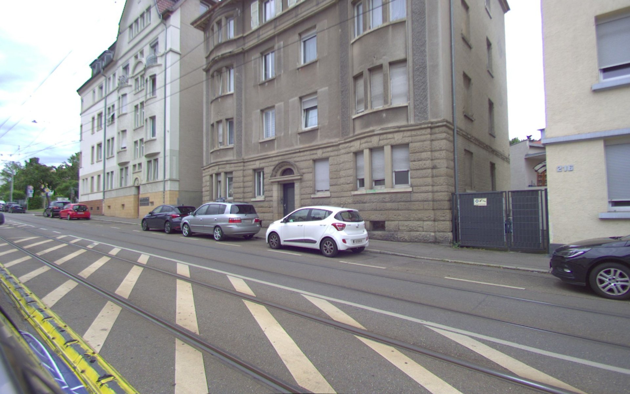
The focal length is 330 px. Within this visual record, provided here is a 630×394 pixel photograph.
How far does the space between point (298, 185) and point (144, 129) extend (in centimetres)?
1844

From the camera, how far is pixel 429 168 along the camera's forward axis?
11899mm

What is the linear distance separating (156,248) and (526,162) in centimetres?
2849

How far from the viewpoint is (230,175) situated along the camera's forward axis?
1987 cm

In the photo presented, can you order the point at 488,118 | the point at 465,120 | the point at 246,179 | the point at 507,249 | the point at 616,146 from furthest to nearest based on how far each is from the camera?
the point at 246,179 → the point at 488,118 → the point at 465,120 → the point at 507,249 → the point at 616,146

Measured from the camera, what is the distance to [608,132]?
8393 mm

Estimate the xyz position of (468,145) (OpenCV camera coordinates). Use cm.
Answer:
(666, -206, 1375)

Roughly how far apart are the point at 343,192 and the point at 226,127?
9.67 m

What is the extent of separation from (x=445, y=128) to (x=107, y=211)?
33.4 m

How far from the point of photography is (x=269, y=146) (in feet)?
58.9

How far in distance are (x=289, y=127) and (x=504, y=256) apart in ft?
37.0

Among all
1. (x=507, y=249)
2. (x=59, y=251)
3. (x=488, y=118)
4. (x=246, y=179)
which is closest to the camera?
(x=59, y=251)

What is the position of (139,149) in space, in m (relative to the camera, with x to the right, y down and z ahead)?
(-14.84, -3.92, 28.49)

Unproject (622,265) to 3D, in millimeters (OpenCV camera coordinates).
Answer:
(5113, 1104, 5361)

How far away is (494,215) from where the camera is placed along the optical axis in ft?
35.3

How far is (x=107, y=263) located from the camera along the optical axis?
796 cm

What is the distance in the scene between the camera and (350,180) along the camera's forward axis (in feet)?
45.9

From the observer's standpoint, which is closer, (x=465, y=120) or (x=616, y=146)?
(x=616, y=146)

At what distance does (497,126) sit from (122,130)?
30084mm

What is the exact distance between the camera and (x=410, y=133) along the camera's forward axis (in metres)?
12.2

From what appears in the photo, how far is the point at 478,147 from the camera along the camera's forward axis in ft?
49.0

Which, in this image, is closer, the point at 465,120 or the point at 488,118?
the point at 465,120

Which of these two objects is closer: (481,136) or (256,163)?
(481,136)
